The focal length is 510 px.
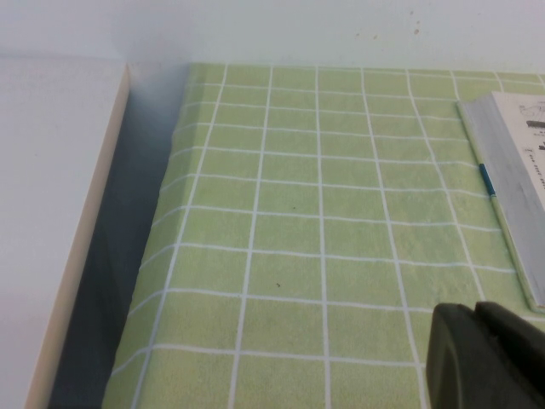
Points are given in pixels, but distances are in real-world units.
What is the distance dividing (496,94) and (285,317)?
0.358m

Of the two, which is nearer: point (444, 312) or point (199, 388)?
point (444, 312)

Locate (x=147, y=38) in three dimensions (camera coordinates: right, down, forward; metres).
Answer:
(-0.131, -0.186, 0.557)

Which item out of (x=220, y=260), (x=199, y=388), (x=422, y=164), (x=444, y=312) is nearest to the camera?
(x=444, y=312)

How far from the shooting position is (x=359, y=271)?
33.7cm

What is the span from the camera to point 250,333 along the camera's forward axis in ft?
0.972

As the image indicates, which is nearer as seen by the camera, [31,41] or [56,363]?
[56,363]

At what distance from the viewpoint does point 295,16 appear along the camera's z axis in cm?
54.9

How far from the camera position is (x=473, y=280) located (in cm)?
33.4

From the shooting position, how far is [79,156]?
1.426 ft

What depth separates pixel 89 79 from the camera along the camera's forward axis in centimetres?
53.9

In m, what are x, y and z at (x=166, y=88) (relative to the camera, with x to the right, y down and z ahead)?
(-0.119, -0.142, 0.595)

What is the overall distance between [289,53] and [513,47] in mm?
250

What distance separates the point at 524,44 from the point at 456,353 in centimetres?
58.7

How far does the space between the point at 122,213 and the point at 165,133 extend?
14.2 cm

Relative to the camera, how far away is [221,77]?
1.804 ft

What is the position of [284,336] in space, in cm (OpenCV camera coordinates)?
(0.9, 7.2, 29.6)

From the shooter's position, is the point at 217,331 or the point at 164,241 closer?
the point at 217,331

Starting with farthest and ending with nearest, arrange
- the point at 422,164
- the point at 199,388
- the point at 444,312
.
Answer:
the point at 422,164 → the point at 199,388 → the point at 444,312

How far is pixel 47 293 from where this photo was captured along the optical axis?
0.320m

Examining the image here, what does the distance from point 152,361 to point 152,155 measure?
410 millimetres

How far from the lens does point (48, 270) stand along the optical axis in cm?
33.5
